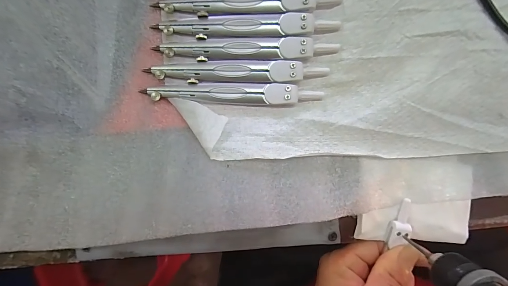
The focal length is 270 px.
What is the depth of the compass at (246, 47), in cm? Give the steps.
Edges: (154, 50), (340, 45)
Actual span ≈ 13.1 cm
Span in pixels = √((340 − 154)² + (50 − 45)²) = 186 px
Distance from the camera = focal length × actual span ÷ span in pixels = 270 × 13.1 ÷ 186 = 19.0 cm
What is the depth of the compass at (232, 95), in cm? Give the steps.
Edges: (142, 93), (323, 93)
Actual span ≈ 12.9 cm
Span in pixels = 323 − 142 = 181 px
Distance from the camera = focal length × actual span ÷ span in pixels = 270 × 12.9 ÷ 181 = 19.2 cm
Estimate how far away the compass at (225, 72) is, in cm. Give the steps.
Edges: (143, 71), (329, 71)
Actual span ≈ 13.2 cm
Span in pixels = 329 − 143 = 186 px
Distance from the camera = focal length × actual span ÷ span in pixels = 270 × 13.2 ÷ 186 = 19.2 cm
